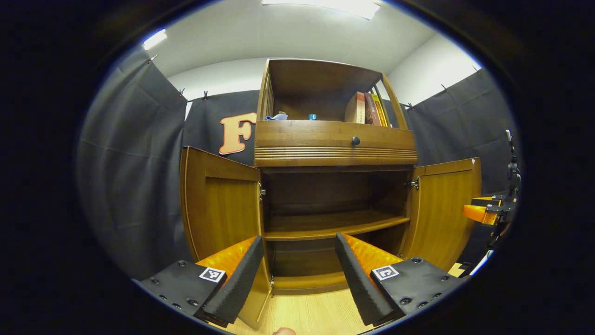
- nearer of pixel column 295, row 149 and pixel column 309, row 79: Pixel column 295, row 149.
- nearer of pixel column 377, row 239 and the dark round knob at pixel column 355, row 140: The dark round knob at pixel column 355, row 140.
- nearer of pixel column 195, row 177 and pixel column 377, row 244: Pixel column 195, row 177.
- nearer of pixel column 312, row 57 and pixel column 330, row 75: Pixel column 330, row 75.
- pixel column 309, row 79–the dark round knob at pixel column 355, row 140 distance: 56.3 centimetres.
- range pixel column 195, row 177 to pixel column 377, row 244: 88.1 centimetres.
- pixel column 312, row 57 ↔ pixel column 330, row 75 distance: 179.4 centimetres.
- distance from pixel column 295, row 149 to pixel column 377, row 239: 71.6 centimetres.
